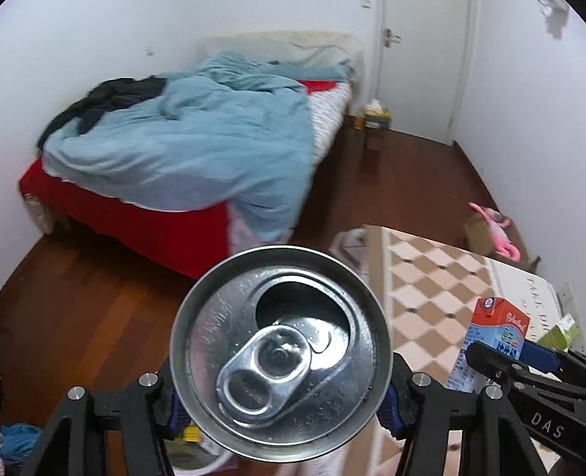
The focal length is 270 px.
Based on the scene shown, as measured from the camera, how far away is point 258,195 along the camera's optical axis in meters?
0.608

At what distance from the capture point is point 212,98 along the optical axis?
3.033 feet

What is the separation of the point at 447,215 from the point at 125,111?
195.2cm

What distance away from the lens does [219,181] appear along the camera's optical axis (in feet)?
1.974

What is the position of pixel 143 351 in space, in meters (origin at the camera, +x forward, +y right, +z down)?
(0.773, -0.532, 0.396)

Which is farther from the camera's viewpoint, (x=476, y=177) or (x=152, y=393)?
(x=476, y=177)

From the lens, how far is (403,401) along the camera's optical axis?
65 mm

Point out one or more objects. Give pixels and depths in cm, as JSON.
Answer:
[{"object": "opened drink can", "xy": [281, 351], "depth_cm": 6.2}, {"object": "blue quilt", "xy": [196, 154], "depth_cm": 61.1}]

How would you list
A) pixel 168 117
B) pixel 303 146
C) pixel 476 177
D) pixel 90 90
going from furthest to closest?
pixel 476 177 → pixel 90 90 → pixel 168 117 → pixel 303 146

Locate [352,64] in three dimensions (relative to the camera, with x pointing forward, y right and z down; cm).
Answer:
(194.3, 52.9, -153.6)

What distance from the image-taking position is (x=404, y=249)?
1.792 ft

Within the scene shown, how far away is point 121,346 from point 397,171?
189.7 cm

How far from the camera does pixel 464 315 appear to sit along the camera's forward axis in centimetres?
42.1

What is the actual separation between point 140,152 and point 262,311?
2.486 feet

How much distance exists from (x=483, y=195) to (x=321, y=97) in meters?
1.347

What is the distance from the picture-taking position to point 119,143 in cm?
68.9

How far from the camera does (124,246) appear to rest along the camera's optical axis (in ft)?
3.755

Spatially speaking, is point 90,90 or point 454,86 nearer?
point 90,90
